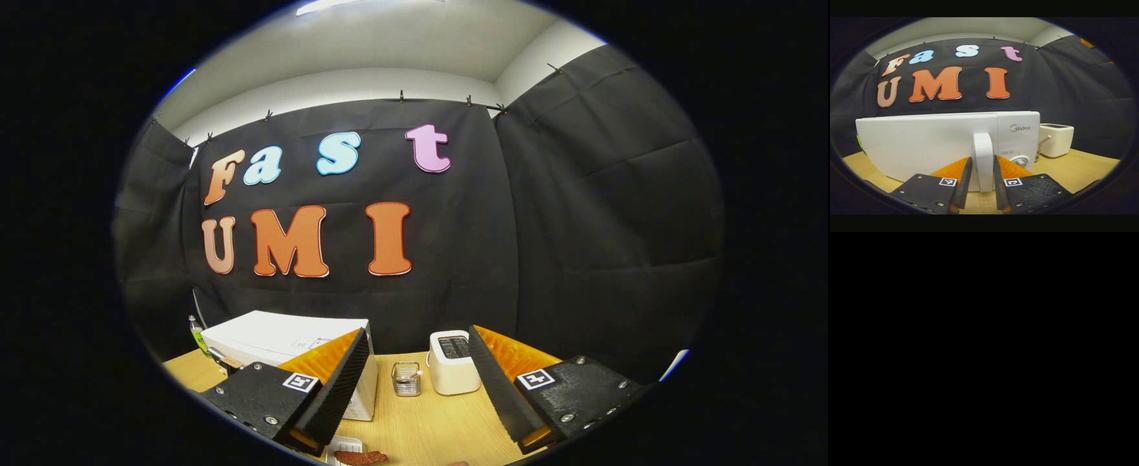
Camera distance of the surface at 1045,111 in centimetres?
Approximately 73.7 centimeters.
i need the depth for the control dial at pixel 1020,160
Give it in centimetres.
Approximately 13.2 centimeters.
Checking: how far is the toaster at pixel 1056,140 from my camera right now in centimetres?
Approximately 28.4 centimeters.
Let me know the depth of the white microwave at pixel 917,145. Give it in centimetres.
Approximately 11.6 centimeters.
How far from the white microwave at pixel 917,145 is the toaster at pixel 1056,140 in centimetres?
Approximately 38.9 centimeters.
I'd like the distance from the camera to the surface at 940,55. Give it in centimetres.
Approximately 63.2 centimeters.
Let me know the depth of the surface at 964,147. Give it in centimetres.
Approximately 12.5 centimeters.
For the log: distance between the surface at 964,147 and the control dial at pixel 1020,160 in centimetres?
Approximately 8.4 centimeters.
